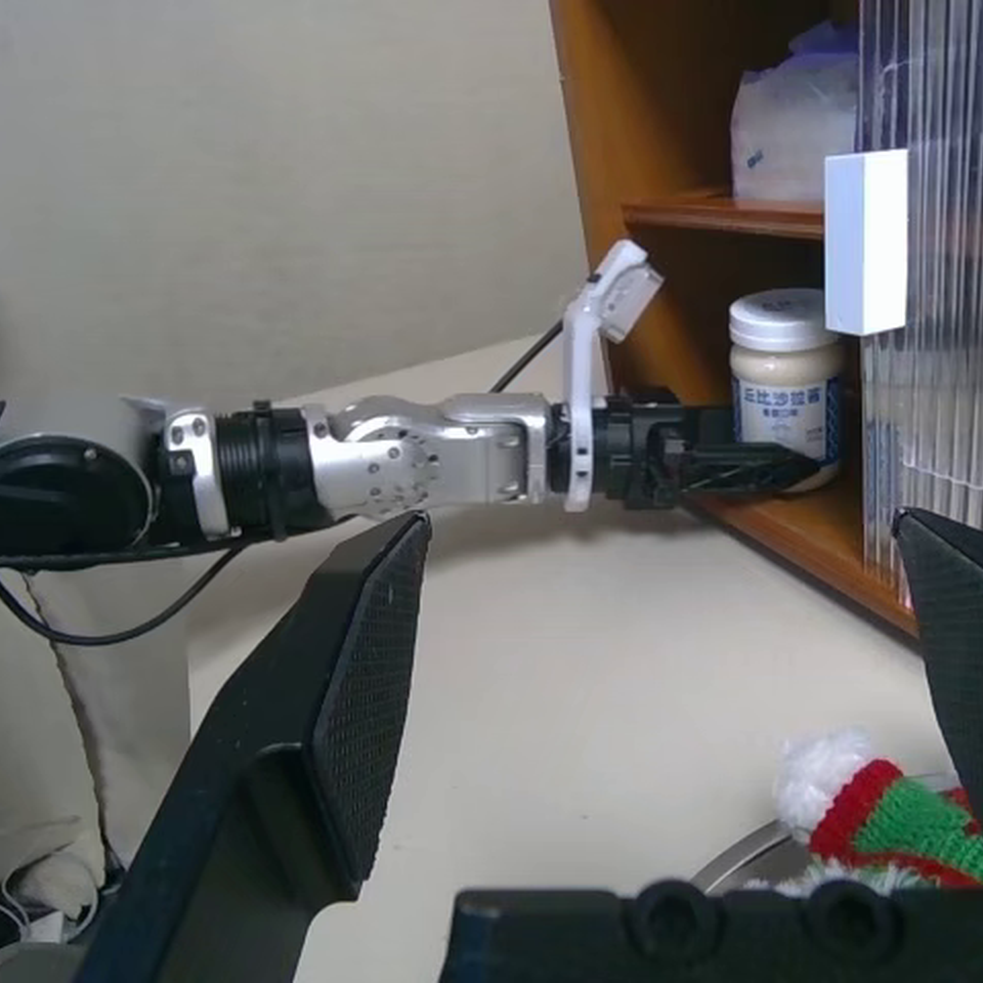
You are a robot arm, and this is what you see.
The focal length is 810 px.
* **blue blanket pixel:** not in the image
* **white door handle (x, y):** [869, 240]
